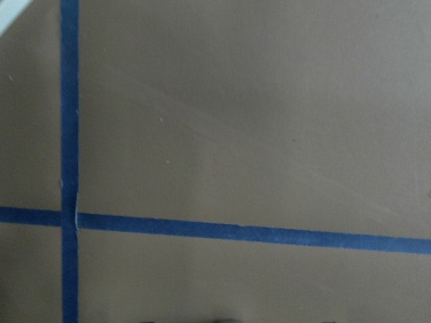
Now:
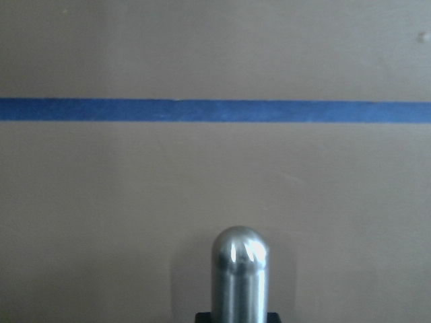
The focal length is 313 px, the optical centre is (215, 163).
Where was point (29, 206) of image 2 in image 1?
[120, 292]
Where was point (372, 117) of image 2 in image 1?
[390, 247]
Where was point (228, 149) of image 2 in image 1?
[277, 263]
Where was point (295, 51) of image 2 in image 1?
[334, 198]
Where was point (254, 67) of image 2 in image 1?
[303, 207]
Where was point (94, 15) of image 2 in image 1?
[189, 165]
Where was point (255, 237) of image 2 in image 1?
out of view
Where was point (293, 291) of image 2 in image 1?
out of view
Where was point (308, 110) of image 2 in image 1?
[341, 239]
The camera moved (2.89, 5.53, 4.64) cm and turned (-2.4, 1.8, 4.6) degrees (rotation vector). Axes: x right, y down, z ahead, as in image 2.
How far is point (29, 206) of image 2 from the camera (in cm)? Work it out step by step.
In image 1: (120, 292)
Lens distortion: small
With the camera's turn undone = (120, 292) rotated by (2.4, -1.8, -4.6) degrees = (121, 286)
Parallax in x = 121 - 29 = 92 px
Pixels from centre = 121 - 215 = -94 px
Depth = (focal length * move right - pixels from centre * move ahead) / parallax = (313 * 2.89 - (-94) * 4.64) / 92 = (904.57 - (-436.16)) / 92 = 1340.73 / 92 = 14.6 cm
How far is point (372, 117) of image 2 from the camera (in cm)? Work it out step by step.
In image 1: (390, 247)
Lens distortion: small
With the camera's turn undone = (390, 247) rotated by (2.4, -1.8, -4.6) degrees = (381, 218)
Parallax in y = 218 - 117 = 101 px
Pixels from centre = 218 - 163 = 55 px
Depth = (focal length * move down - pixels from centre * move ahead) / parallax = (313 * 5.53 - 55 * 4.64) / 101 = (1730.89 - 255.2) / 101 = 1475.69 / 101 = 14.6 cm
